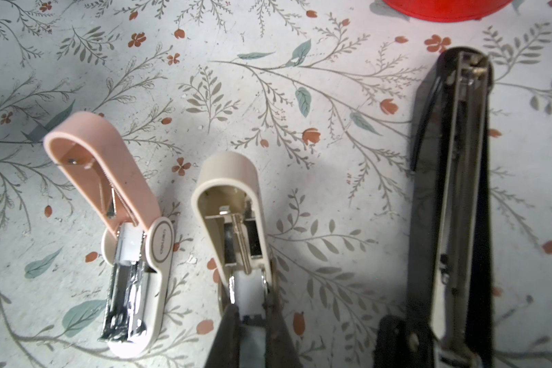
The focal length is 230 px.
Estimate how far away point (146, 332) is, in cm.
11.7
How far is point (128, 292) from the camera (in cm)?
11.8
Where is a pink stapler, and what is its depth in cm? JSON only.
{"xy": [84, 145], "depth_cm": 8.4}
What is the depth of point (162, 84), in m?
0.182
